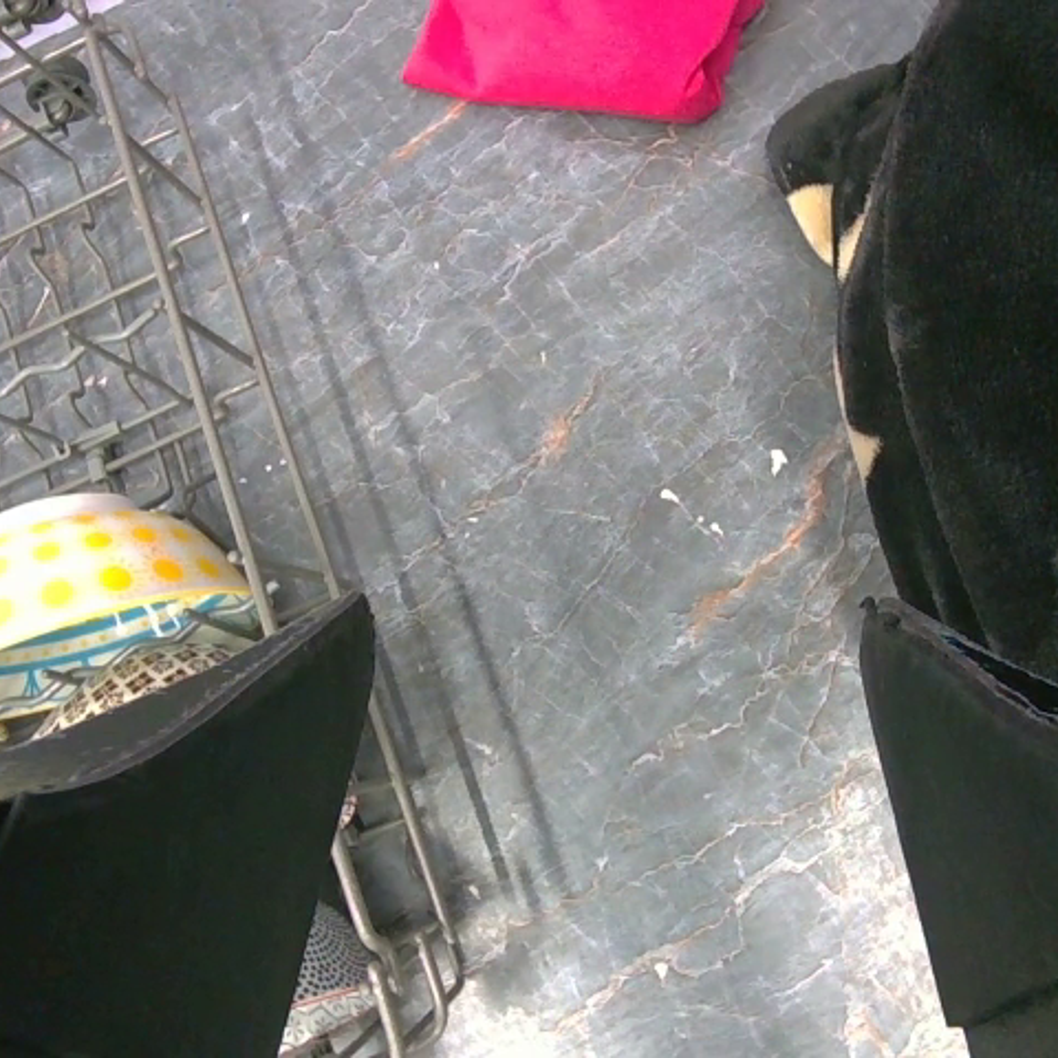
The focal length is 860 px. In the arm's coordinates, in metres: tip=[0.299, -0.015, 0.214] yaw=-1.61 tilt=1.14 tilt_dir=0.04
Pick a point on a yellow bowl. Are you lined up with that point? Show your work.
Yellow bowl: at (42, 578)
Going straight down, the gripper lands at: (700, 696)
Offset right in the picture ≈ -0.194 m
Offset up in the picture ≈ 0.030 m
Picture right, in the arm's axes = (cos(yaw), sin(yaw)) = (cos(-1.61), sin(-1.61)) = (-0.039, -0.999)
Picture up, in the arm's axes = (-sin(yaw), cos(yaw)) = (0.999, -0.039)
Move = offset right × picture right + offset up × picture up = -0.194 × (-0.039, -0.999) + 0.030 × (0.999, -0.039) = (0.038, 0.193) m
Goal = tip + move = (0.299, -0.015) + (0.038, 0.193) = (0.337, 0.178) m
Length of the move = √(0.038² + 0.193²) = 0.197 m
Lined up (within 0.02 m)? 0.197 ≥ 0.02, so no
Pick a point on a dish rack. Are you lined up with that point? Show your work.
Dish rack: at (62, 115)
Going straight down, the gripper lands at: (700, 696)
Offset right in the picture ≈ -0.301 m
Offset up in the picture ≈ 0.278 m
Picture right, in the arm's axes = (cos(yaw), sin(yaw)) = (cos(-1.61), sin(-1.61)) = (-0.039, -0.999)
Picture up, in the arm's axes = (-sin(yaw), cos(yaw)) = (0.999, -0.039)
Move = offset right × picture right + offset up × picture up = -0.301 × (-0.039, -0.999) + 0.278 × (0.999, -0.039) = (0.289, 0.290) m
Goal = tip + move = (0.299, -0.015) + (0.289, 0.290) = (0.588, 0.275) m
Length of the move = √(0.289² + 0.290²) = 0.409 m
Lined up (within 0.02 m)? 0.409 ≥ 0.02, so no
